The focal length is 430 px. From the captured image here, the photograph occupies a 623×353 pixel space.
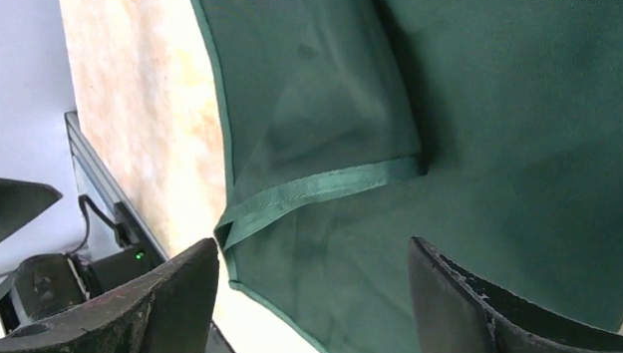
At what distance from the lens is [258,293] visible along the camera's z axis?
32.0cm

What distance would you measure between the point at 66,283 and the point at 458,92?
0.44 m

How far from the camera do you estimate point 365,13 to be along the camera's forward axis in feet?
0.54

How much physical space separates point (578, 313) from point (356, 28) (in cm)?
12.8

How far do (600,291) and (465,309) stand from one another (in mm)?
76

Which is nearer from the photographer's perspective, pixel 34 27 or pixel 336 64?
pixel 336 64

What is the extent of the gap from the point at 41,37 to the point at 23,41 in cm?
2.2

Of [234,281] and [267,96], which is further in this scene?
[234,281]

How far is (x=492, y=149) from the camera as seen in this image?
0.496ft

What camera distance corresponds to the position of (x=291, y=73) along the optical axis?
8.05 inches

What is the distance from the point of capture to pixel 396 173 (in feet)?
0.54

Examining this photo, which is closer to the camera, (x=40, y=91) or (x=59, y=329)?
(x=59, y=329)

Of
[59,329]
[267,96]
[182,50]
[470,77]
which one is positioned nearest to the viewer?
[59,329]

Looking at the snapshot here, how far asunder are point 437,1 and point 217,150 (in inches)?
8.02

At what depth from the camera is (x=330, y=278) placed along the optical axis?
0.25 m

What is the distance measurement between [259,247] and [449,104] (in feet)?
0.61

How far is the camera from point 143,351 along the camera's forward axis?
84mm

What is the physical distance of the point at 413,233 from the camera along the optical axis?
191 mm

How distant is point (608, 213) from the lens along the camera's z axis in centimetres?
12.7

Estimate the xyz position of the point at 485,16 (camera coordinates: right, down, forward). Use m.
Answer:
(0.057, -0.053, 0.141)

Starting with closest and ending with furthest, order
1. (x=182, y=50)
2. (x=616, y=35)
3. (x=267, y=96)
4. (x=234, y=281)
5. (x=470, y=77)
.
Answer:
1. (x=616, y=35)
2. (x=470, y=77)
3. (x=267, y=96)
4. (x=182, y=50)
5. (x=234, y=281)

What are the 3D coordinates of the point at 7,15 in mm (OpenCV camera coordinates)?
(-384, -203, 555)

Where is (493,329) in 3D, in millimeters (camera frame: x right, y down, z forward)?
(33, 28, 76)
